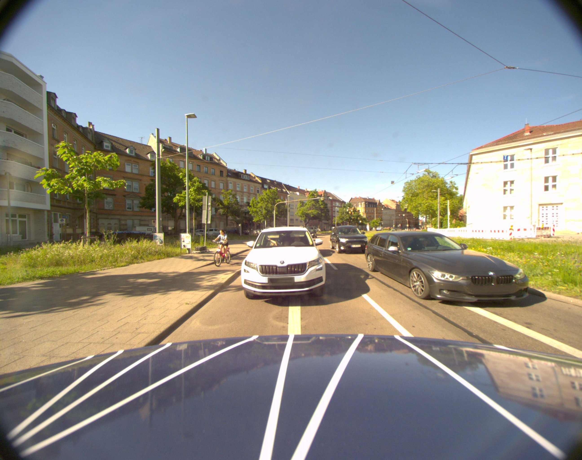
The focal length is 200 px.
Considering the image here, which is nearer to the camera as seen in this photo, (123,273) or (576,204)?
(123,273)

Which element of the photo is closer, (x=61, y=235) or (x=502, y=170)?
(x=61, y=235)

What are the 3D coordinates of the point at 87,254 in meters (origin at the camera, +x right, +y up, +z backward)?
(-8.67, -0.93, -8.68)

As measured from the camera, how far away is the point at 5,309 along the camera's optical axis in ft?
13.5

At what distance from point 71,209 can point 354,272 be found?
128 ft

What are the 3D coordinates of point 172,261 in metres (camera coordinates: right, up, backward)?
(-6.05, -1.46, -10.32)

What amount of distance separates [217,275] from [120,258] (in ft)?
16.2

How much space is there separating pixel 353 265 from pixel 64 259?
1156 cm

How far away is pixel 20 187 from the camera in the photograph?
2274 cm

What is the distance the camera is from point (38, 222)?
2340 cm

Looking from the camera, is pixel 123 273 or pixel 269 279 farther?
pixel 123 273

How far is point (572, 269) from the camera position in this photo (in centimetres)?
526

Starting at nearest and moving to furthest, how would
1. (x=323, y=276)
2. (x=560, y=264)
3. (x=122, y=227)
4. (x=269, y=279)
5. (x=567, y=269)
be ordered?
(x=269, y=279) < (x=323, y=276) < (x=567, y=269) < (x=560, y=264) < (x=122, y=227)

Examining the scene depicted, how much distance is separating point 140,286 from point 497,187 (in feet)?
136

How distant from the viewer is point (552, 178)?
26929 millimetres

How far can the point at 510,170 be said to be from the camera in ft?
92.3

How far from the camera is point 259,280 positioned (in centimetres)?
389

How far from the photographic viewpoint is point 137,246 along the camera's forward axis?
10.4 m

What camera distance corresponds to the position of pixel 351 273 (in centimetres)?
761

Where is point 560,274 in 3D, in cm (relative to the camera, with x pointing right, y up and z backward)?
(690, -109, -526)

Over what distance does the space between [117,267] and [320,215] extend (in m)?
54.2

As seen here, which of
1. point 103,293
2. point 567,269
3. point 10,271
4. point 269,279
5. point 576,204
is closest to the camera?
point 269,279

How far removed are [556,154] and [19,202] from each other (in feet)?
200
